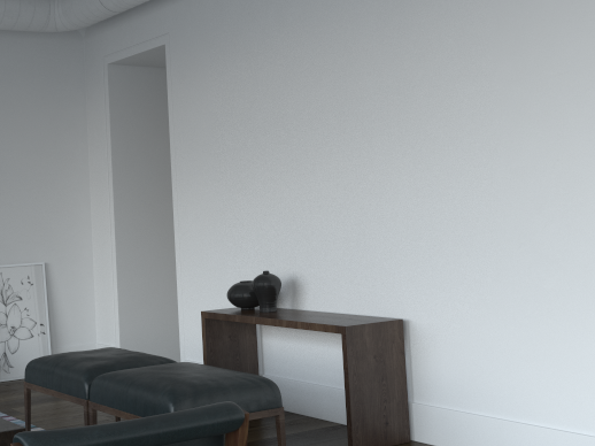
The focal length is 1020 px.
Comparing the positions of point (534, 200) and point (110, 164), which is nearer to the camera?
point (534, 200)

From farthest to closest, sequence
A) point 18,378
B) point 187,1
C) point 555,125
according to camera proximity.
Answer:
point 18,378 → point 187,1 → point 555,125

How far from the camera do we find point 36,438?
7.97ft

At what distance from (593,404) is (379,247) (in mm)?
1430

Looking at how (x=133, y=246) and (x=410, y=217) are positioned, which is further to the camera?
(x=133, y=246)

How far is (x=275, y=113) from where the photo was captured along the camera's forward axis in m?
6.20

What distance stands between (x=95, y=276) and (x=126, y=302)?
433mm

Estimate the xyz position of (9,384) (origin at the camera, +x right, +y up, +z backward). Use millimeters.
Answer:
(-2161, -1217, -7597)

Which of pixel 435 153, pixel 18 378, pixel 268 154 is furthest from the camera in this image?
pixel 18 378

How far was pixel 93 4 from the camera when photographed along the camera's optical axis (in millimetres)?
7205

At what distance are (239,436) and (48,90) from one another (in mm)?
5886

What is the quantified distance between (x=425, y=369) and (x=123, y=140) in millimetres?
3710

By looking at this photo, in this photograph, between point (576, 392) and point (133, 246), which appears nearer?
point (576, 392)

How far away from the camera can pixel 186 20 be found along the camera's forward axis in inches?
275

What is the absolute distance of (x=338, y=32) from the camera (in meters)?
5.68

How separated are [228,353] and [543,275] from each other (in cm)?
226

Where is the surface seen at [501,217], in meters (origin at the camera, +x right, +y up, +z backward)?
(0.93, 0.03, -4.83)

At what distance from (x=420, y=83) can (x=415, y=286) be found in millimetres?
1033

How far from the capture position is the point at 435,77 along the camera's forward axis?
511 centimetres

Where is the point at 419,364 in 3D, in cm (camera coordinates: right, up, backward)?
(61, -71, -532)

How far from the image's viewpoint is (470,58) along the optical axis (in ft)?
16.1

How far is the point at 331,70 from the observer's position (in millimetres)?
5749

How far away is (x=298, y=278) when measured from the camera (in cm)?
610
